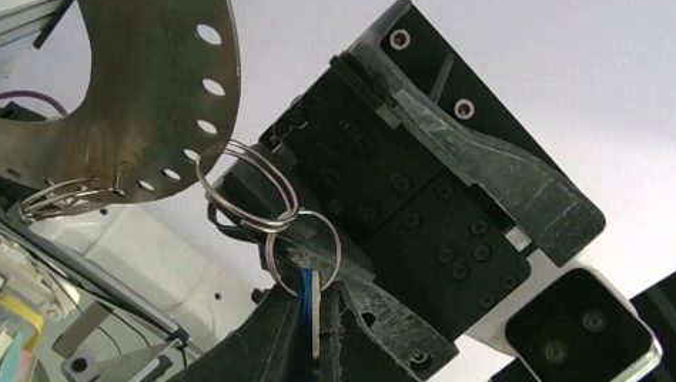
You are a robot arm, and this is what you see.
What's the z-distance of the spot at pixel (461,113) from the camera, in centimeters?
approx. 19.1 cm
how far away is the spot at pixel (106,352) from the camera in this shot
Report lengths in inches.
approx. 37.9 in
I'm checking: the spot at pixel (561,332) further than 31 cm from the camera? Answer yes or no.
no
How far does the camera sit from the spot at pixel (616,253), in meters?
approx. 0.884 m
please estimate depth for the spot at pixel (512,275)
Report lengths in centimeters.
approx. 20.7 cm
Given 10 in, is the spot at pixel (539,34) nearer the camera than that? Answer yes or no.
no
